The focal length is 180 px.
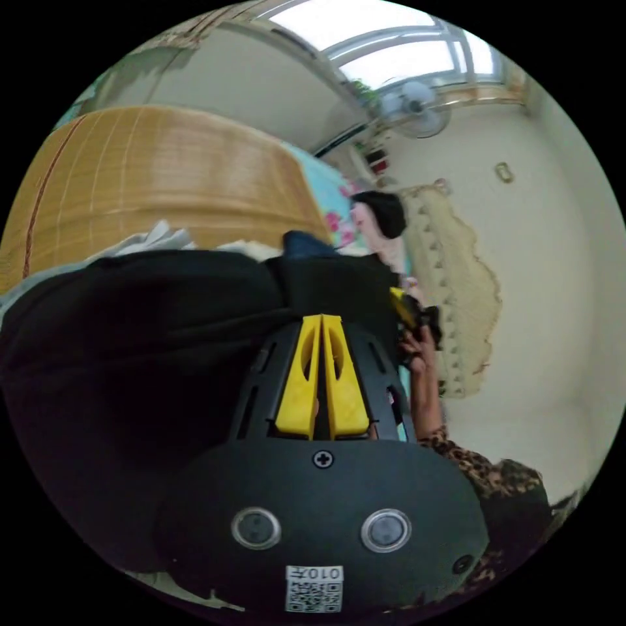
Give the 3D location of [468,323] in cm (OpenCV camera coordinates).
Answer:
(134.2, 3.0, 126.3)

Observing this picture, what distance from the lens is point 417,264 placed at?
1.45m

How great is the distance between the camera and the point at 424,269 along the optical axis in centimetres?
141.9

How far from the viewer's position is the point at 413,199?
1.31 meters

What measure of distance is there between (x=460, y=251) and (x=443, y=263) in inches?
7.25

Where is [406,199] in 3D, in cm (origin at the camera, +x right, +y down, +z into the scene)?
(84.3, -109.3, 134.2)

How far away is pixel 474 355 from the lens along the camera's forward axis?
126.1cm

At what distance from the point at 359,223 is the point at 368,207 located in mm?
89

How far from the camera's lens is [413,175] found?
4.312ft

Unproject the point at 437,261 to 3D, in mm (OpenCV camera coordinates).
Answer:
(1062, -505, 1332)

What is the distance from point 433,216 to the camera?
49.10 inches

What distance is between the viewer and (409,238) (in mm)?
1430

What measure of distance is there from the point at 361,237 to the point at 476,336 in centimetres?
137.8

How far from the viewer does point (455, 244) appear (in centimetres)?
120.1

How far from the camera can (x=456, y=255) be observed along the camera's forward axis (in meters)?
1.22
